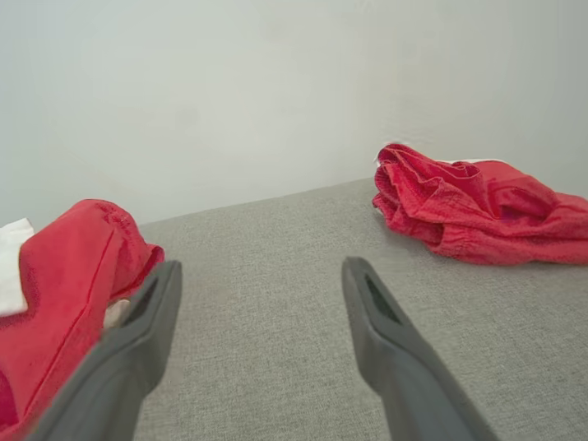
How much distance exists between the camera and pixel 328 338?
24.8 cm

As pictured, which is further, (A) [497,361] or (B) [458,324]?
(B) [458,324]

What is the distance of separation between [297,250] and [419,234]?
9.9 centimetres

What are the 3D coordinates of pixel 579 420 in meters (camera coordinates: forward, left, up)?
(0.189, -0.138, -0.096)

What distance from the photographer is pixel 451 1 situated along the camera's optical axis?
0.581 metres

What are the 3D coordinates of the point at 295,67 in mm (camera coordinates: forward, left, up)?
(581, -1, 208)

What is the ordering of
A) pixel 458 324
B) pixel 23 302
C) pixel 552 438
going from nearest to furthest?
pixel 552 438 → pixel 23 302 → pixel 458 324

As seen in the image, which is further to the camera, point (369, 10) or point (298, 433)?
point (369, 10)

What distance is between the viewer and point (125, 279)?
0.273 meters

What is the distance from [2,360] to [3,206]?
506 mm

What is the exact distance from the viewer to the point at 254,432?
19.6cm

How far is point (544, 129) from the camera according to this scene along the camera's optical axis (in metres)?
0.665

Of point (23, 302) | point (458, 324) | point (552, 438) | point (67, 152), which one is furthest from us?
point (67, 152)

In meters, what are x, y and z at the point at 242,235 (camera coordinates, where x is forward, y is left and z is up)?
(0.387, 0.050, -0.015)

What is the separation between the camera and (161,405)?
21.5 cm

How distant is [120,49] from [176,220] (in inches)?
10.15

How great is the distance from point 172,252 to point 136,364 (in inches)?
12.02

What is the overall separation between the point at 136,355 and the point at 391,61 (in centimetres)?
59.9

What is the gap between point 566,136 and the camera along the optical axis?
2.215 feet

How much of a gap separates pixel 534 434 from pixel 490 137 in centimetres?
56.0

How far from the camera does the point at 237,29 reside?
55.4 centimetres

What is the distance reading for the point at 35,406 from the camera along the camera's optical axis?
0.565 feet
